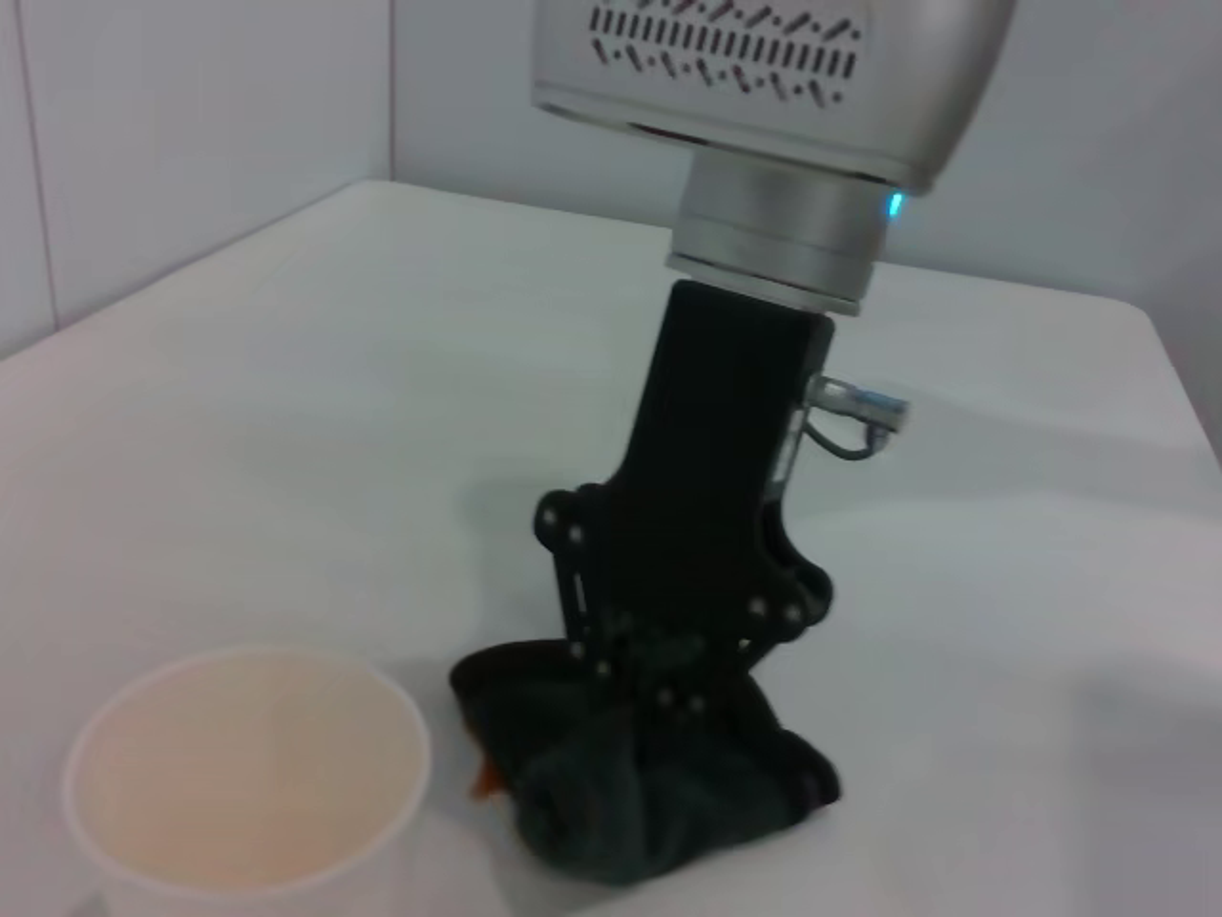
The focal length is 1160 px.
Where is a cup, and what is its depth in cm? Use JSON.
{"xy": [243, 784], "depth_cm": 28.0}
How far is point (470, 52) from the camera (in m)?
0.90
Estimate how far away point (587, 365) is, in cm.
65.2
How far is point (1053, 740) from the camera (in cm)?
40.6
